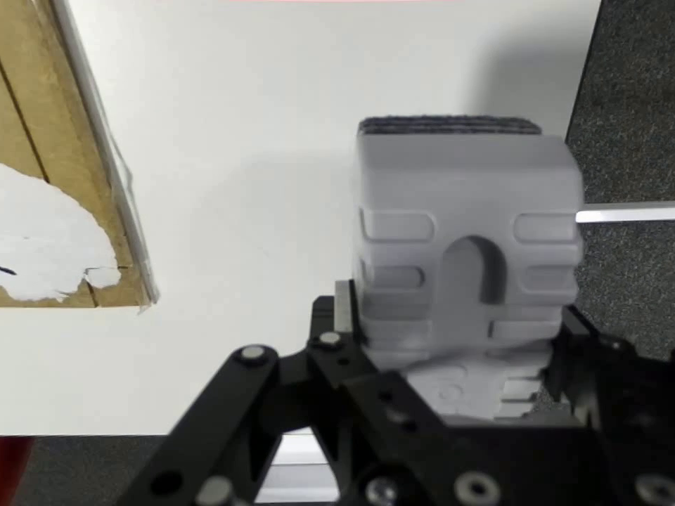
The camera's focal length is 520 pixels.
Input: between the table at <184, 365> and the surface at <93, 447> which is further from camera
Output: the surface at <93, 447>
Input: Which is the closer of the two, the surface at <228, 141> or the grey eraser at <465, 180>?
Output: the grey eraser at <465, 180>
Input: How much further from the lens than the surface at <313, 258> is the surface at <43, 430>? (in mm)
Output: roughly 95 mm
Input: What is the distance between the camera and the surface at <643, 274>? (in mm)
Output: roughly 1173 mm
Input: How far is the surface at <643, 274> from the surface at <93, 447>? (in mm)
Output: roughly 1674 mm
